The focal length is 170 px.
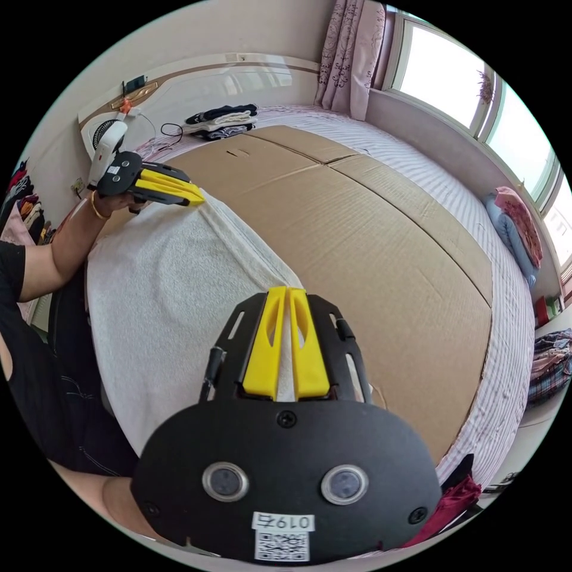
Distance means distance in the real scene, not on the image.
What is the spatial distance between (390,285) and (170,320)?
14.27 inches

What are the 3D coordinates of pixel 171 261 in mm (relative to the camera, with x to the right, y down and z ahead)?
(-201, -48, 248)

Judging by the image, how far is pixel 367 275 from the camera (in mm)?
266

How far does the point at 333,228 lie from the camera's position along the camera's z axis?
1.011 feet

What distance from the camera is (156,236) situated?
26.9cm

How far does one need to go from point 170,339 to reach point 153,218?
0.946 ft

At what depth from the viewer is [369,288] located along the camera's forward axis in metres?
0.255

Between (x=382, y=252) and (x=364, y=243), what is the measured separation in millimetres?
39

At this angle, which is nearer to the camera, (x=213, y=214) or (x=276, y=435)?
(x=276, y=435)

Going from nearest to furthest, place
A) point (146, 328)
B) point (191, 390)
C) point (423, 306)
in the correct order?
point (191, 390)
point (146, 328)
point (423, 306)

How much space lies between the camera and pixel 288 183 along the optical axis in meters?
0.371

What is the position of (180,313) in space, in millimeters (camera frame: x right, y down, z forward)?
(-155, 35, 213)

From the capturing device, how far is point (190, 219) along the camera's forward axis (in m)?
0.289

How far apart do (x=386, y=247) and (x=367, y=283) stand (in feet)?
0.353

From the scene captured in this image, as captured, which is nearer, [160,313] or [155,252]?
[160,313]

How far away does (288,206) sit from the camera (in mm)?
329

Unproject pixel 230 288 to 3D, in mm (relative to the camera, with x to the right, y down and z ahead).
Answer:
(-82, -2, 233)

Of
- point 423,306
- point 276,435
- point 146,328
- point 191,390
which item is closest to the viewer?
point 276,435

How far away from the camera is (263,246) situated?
268 mm

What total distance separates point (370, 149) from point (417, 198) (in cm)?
46.7

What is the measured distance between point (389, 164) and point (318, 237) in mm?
702

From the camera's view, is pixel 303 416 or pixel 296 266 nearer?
pixel 303 416

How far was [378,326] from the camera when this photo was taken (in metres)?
0.228
